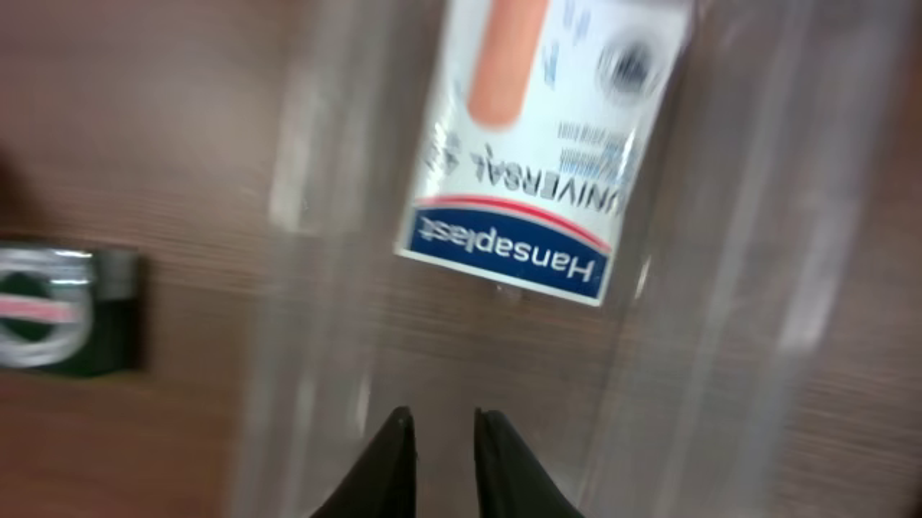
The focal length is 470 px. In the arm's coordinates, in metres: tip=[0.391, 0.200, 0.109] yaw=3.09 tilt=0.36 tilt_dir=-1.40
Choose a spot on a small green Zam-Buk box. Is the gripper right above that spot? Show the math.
Small green Zam-Buk box: at (68, 288)
Going straight down, the gripper lands at: (479, 312)
Offset right in the image ~ -0.186 m
Offset up in the image ~ 0.010 m
Image right, in the arm's axes = (cos(yaw), sin(yaw)) = (cos(3.09), sin(3.09)) = (-0.999, 0.052)
Image up, in the arm's axes = (-sin(yaw), cos(yaw)) = (-0.052, -0.999)
Move = offset right * image right + offset up * image up = -0.186 * (-0.999, 0.052) + 0.010 * (-0.052, -0.999) = (0.185, -0.020) m
New position = tip + move = (0.391, 0.200) + (0.185, -0.020) = (0.576, 0.180) m
Length of the move = sqrt(0.185**2 + (-0.020)**2) = 0.186 m
Lined up (within 0.02 m)? 0.186 >= 0.02, so no
